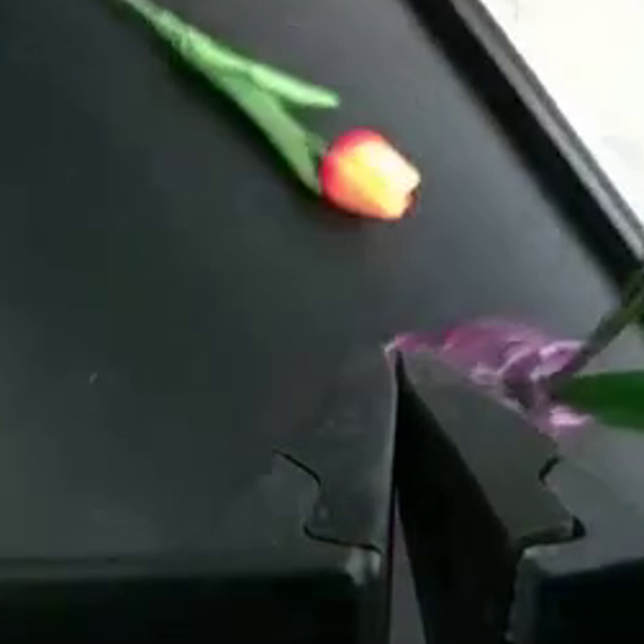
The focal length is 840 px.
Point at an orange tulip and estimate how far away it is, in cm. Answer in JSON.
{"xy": [368, 175], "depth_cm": 39.8}
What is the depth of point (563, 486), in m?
0.069
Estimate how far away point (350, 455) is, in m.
0.074
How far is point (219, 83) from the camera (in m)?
0.397
